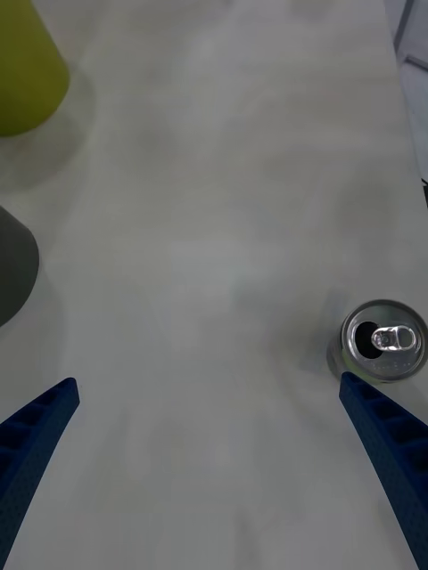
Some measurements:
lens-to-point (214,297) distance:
14 inches
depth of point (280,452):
12 inches
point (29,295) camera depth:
16 inches
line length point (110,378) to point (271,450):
7 inches
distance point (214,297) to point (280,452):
6 inches
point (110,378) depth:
14 inches
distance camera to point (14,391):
15 inches
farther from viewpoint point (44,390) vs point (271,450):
point (44,390)
